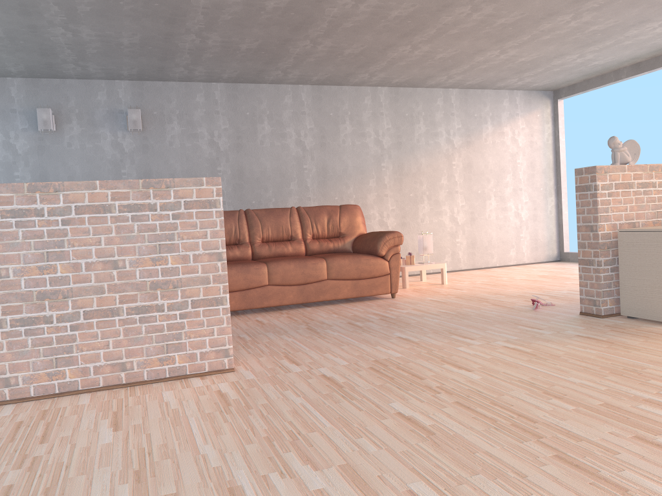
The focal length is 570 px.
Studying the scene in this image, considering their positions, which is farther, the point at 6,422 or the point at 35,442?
the point at 6,422

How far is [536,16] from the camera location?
503 centimetres

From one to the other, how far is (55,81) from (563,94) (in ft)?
21.4

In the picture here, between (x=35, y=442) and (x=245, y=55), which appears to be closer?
(x=35, y=442)

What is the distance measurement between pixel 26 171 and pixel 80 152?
57 centimetres

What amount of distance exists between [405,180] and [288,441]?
577 centimetres

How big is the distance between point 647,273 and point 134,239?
317 cm

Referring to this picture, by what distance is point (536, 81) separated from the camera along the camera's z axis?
7559 mm

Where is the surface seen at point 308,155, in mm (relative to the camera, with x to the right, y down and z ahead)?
(-282, -1140, 7048)

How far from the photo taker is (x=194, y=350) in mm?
3044

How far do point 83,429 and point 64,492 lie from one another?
599 millimetres

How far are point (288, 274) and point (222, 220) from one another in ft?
7.00

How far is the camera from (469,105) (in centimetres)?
780

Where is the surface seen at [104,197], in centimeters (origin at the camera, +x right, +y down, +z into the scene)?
(-114, -25, 288)

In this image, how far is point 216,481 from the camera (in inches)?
69.9

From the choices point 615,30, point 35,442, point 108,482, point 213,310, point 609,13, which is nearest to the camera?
point 108,482

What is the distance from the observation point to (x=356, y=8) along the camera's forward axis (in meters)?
4.57

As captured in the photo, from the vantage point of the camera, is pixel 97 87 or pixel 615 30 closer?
pixel 615 30

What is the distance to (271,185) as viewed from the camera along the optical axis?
6.90 meters

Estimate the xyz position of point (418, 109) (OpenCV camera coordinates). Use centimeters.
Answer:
(115, -183, 755)

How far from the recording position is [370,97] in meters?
7.31

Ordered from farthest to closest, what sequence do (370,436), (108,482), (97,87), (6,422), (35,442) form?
(97,87) > (6,422) > (35,442) > (370,436) > (108,482)

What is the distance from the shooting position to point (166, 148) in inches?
255
